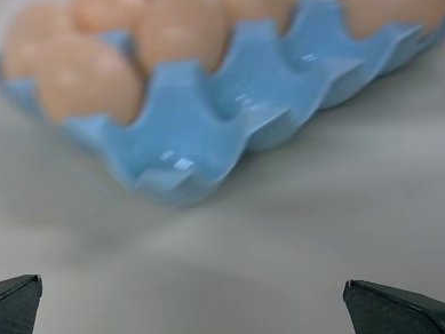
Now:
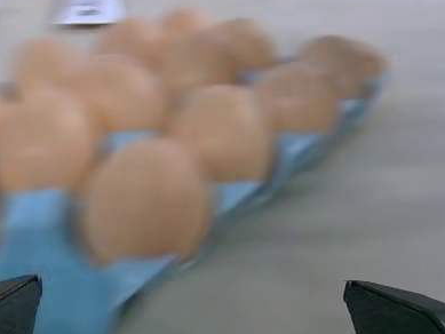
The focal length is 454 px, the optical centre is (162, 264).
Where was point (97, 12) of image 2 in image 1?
out of view
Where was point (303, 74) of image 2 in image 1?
out of view
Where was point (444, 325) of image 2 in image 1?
on the gripper
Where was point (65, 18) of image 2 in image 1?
out of view
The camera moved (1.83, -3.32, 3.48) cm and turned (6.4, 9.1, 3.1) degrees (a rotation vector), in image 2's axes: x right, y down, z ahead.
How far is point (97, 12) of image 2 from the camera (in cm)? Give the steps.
Same point in image 1: out of view, so can't triangulate
Estimated depth ≈ 41.8 cm
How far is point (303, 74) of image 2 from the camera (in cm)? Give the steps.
Same point in image 1: out of view, so can't triangulate
Estimated depth ≈ 19.6 cm
